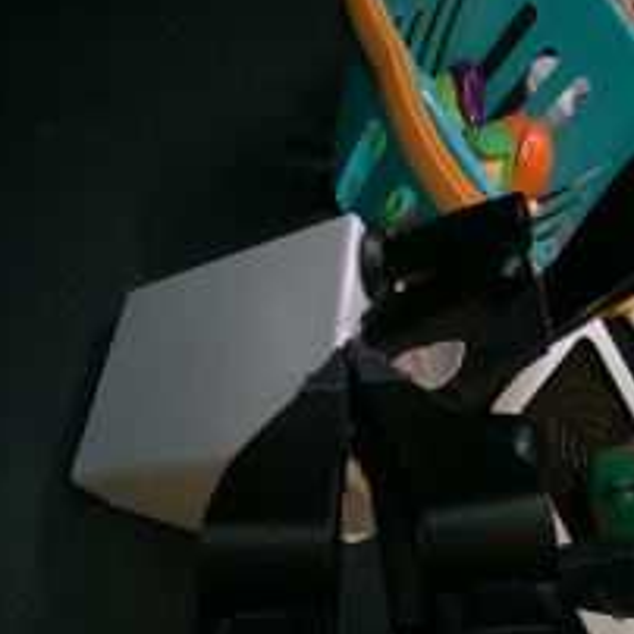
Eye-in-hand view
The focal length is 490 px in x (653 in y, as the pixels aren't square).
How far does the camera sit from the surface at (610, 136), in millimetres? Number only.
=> 428
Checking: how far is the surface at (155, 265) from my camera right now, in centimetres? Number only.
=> 30.9
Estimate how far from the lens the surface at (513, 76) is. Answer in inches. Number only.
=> 19.3
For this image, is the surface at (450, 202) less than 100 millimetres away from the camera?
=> nope
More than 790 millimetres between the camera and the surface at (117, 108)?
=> nope
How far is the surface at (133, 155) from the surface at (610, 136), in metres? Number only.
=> 0.402
